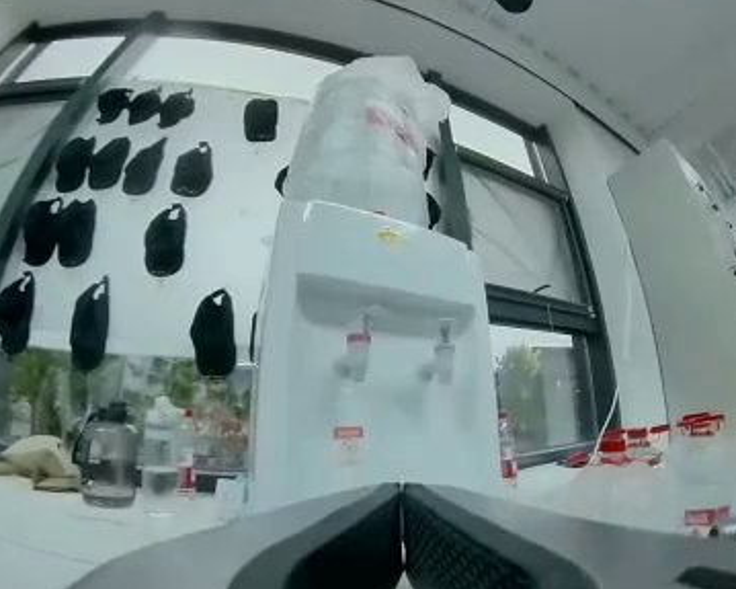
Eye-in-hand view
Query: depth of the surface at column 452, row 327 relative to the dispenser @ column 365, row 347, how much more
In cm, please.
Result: It's 10.0 centimeters farther away.
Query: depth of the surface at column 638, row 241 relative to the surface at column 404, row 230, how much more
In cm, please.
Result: It's 83.2 centimeters farther away.
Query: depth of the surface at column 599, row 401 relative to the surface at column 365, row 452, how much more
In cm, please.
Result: It's 96.9 centimeters farther away.
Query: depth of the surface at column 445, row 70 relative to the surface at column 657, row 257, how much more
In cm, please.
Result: It's 60.8 centimeters farther away.
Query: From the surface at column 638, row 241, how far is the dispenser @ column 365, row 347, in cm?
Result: 167.9 centimeters
